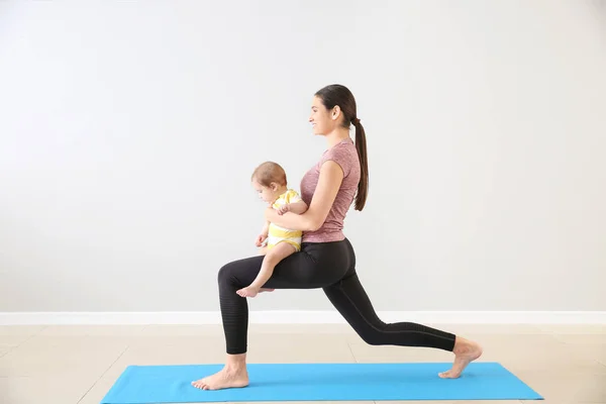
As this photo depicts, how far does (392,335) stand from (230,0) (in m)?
2.37

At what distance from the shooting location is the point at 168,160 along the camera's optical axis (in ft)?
13.7

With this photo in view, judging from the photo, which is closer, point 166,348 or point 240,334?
point 240,334

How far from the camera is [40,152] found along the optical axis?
13.6 feet

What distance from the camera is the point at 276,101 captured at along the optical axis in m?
4.18

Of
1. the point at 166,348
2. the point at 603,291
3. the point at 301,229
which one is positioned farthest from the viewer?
the point at 603,291

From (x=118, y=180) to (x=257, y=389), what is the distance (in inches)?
73.7

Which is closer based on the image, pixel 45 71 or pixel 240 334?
pixel 240 334

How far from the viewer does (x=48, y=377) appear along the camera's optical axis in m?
3.04

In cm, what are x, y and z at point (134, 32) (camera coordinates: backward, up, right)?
(-412, 104, -104)

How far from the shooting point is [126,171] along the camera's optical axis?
416 centimetres

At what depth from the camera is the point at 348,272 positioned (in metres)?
2.86

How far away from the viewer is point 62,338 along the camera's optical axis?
3795 millimetres

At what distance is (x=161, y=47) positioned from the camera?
13.6 ft

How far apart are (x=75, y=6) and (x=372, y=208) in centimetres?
222

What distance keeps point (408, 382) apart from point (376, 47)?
214 centimetres

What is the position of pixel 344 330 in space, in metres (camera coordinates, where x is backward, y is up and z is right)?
(-4.05, -0.78, 0.25)

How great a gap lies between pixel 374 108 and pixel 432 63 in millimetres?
467

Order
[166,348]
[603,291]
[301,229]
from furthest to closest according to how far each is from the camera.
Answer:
[603,291], [166,348], [301,229]

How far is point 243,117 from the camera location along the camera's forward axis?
417 cm

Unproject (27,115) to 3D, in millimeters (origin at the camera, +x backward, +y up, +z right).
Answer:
(-4133, 534, -1703)

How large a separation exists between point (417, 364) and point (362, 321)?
62 centimetres
